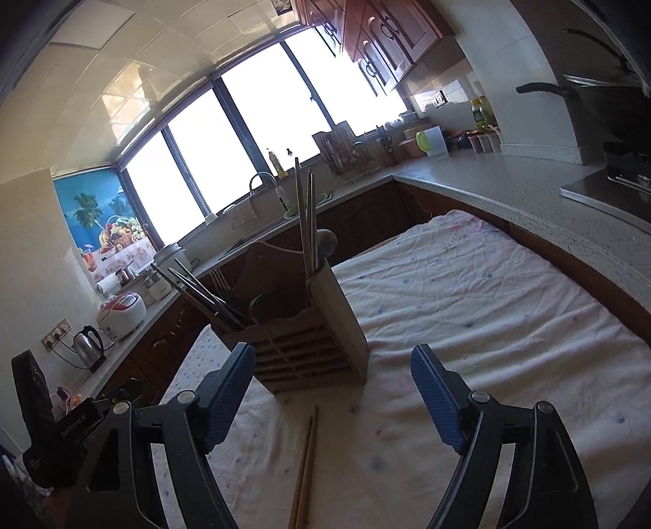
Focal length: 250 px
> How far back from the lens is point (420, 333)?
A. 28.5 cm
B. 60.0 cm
A
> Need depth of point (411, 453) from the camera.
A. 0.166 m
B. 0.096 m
A
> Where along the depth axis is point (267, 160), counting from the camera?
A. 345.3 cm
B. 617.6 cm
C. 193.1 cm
C
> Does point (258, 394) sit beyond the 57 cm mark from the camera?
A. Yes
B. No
B
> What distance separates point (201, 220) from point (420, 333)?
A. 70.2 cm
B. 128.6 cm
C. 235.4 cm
C
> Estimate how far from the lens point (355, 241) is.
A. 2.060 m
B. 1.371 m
B
